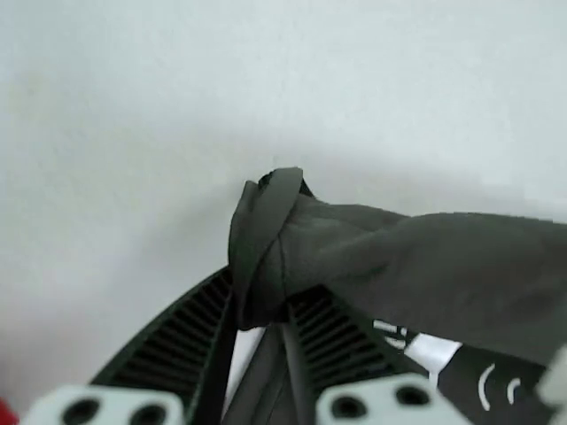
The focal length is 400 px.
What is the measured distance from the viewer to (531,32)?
211 millimetres

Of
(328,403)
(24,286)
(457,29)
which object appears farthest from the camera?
(457,29)

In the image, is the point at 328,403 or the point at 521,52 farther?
the point at 521,52

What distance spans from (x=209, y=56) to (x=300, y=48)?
0.148 ft

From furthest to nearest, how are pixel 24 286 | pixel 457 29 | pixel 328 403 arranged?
1. pixel 457 29
2. pixel 24 286
3. pixel 328 403

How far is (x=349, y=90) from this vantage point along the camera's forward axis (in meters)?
0.20

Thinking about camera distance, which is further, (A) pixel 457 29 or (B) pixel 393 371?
(A) pixel 457 29

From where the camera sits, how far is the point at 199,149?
0.19m

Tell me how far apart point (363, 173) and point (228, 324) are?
0.370 feet

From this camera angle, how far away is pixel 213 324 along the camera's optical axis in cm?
10.1

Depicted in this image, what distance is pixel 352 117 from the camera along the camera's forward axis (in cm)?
19.7

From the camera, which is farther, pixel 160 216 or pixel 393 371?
pixel 160 216

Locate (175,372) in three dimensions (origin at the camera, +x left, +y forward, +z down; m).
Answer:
(0.023, 0.085, 0.033)

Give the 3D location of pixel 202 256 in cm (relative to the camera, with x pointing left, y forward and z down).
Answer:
(3.7, 18.2, 2.0)

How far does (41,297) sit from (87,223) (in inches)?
1.45

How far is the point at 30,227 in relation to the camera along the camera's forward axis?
0.18 metres

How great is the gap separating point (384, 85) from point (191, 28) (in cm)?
9.8

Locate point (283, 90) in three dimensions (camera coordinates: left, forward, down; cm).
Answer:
(0.0, 19.6, -6.0)

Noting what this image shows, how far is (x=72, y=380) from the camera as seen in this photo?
0.17m

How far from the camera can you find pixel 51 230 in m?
0.18

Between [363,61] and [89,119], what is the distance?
0.14 metres

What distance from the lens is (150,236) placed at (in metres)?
0.18

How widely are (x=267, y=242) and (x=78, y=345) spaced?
0.11 metres
